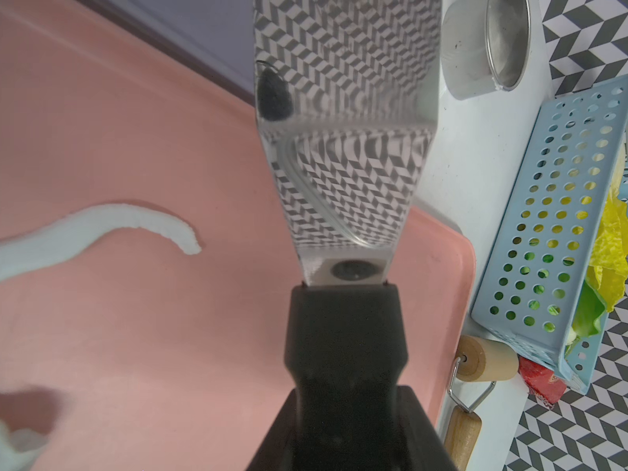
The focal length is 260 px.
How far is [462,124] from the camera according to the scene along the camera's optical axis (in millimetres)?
236

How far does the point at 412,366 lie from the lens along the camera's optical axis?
220 millimetres

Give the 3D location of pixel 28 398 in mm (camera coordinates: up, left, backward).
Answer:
(-54, 101, -98)

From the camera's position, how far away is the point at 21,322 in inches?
3.77

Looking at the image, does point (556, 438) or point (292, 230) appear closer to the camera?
point (292, 230)

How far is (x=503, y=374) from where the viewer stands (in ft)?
0.80

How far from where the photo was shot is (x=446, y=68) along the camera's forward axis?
0.21m

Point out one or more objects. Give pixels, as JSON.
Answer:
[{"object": "spatula", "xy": [345, 142]}]

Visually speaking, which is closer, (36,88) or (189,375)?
(36,88)

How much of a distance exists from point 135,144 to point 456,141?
239mm

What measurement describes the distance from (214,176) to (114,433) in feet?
0.36

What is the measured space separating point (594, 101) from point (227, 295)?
1.333 ft

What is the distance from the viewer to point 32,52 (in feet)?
0.30

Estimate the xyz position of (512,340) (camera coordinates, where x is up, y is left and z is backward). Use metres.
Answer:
(-0.099, -0.200, -0.251)

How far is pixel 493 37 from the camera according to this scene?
0.20 metres

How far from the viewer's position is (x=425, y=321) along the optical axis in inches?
8.82

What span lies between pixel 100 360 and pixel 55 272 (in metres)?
0.04

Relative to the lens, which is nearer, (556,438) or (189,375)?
(189,375)
